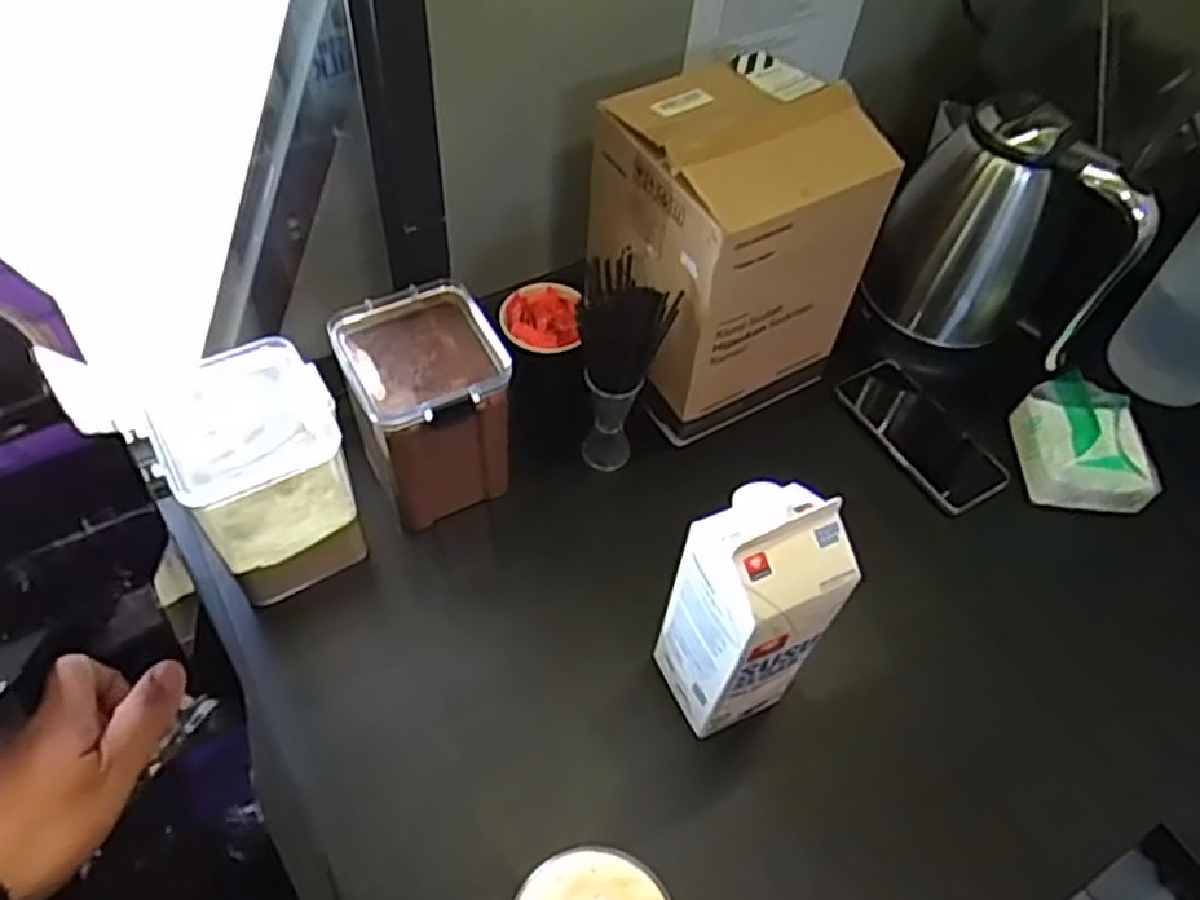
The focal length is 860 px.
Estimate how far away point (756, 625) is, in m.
0.517
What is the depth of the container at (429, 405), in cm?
67.8
